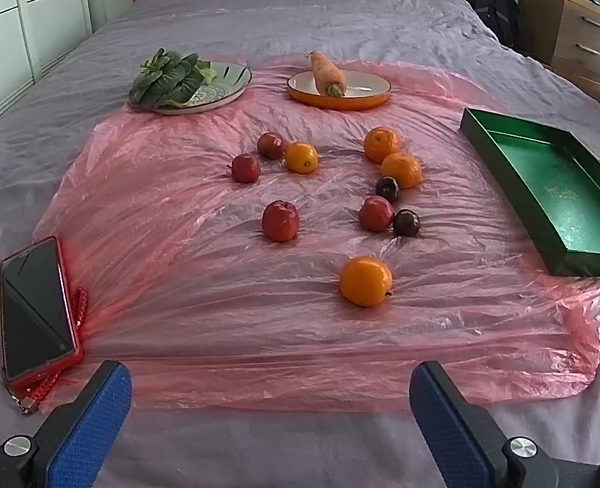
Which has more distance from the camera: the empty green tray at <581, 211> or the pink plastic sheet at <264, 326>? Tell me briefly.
The empty green tray is more distant.

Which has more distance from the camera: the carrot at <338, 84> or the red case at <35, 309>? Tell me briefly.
The carrot is more distant.

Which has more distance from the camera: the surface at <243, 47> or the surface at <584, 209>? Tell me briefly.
The surface at <243, 47> is more distant.

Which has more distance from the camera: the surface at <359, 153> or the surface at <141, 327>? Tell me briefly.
The surface at <359, 153> is more distant.

